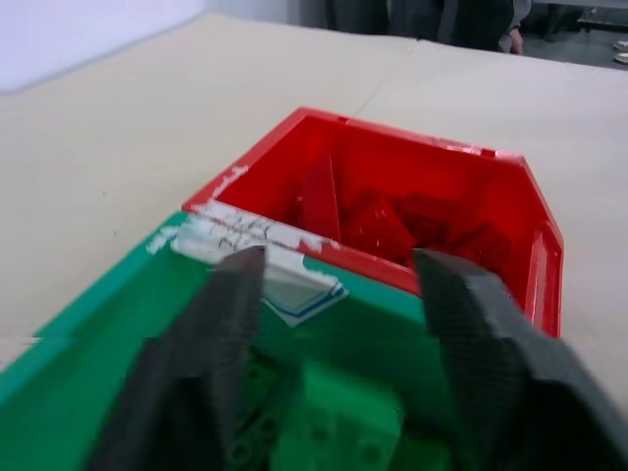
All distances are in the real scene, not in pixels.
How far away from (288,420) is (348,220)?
0.415 ft

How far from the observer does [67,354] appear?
129 millimetres

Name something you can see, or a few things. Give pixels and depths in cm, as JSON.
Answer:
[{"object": "white label scrap", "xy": [244, 236], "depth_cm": 17.0}, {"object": "green block", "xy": [339, 428], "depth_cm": 13.9}]

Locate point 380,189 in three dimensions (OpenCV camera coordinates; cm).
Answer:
(4.3, -3.0, 24.9)

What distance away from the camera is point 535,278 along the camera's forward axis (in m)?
0.182

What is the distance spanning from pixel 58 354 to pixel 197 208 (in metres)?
0.082

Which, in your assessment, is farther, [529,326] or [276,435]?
[276,435]

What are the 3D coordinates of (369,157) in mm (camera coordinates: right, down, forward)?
(35, -50, 243)

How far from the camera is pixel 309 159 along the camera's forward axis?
10.31 inches

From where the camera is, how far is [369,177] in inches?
9.80

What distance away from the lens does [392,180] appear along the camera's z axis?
0.243 metres

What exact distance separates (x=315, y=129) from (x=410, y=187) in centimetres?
7.2

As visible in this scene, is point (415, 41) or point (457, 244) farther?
point (415, 41)

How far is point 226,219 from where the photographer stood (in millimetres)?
178

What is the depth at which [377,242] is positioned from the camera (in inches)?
8.78

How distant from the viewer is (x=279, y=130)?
23.6cm

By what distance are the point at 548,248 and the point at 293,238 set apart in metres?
0.137

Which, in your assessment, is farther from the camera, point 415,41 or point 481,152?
point 415,41
